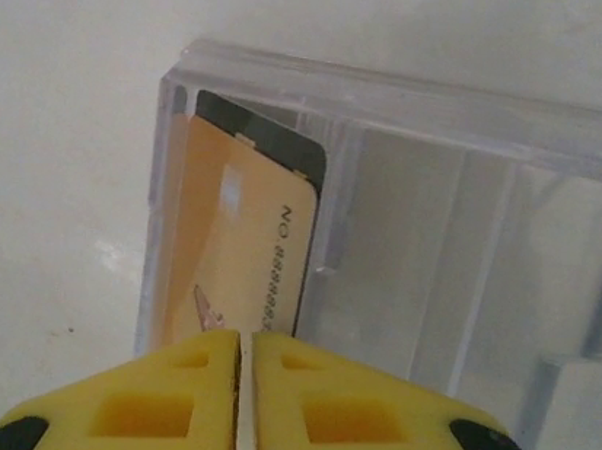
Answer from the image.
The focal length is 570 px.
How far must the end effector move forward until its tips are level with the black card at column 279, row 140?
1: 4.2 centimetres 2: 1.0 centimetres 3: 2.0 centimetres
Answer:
1
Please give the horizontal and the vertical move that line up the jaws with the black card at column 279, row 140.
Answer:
Right: 0.7 centimetres / up: 1.9 centimetres
